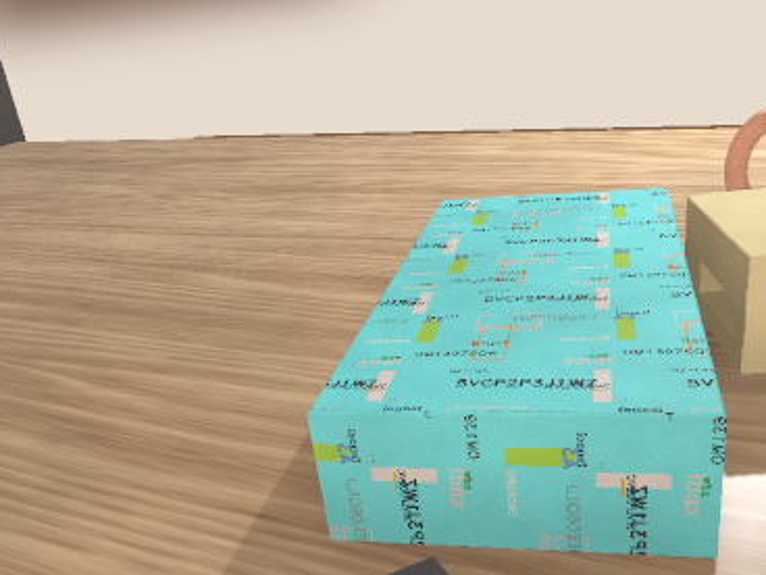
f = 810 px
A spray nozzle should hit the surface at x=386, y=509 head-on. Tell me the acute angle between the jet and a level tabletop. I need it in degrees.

0

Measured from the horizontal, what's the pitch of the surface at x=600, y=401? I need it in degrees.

0

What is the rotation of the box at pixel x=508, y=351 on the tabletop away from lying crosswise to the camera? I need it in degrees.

76

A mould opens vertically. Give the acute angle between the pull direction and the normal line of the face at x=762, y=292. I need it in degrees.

90

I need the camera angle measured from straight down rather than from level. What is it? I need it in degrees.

70

